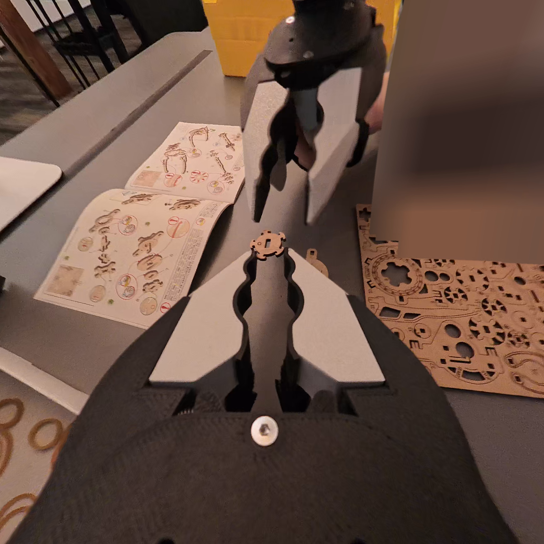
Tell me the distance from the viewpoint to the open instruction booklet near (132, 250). I'd say 21.3 centimeters.
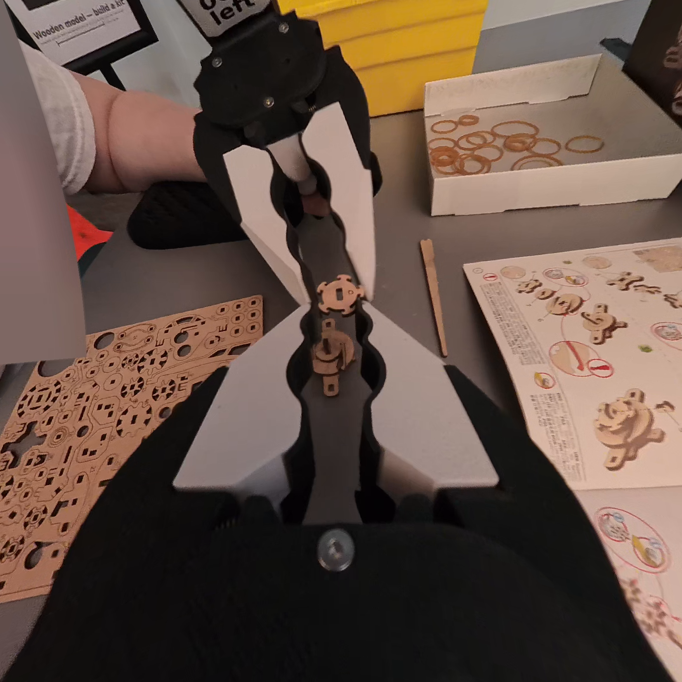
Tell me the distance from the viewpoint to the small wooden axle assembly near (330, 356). I'd say 18.5 centimeters.
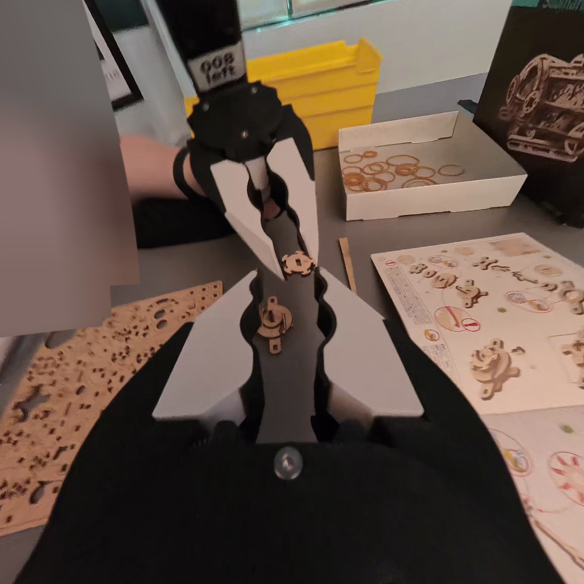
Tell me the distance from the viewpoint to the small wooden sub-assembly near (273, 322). I'd say 19.3 centimeters.
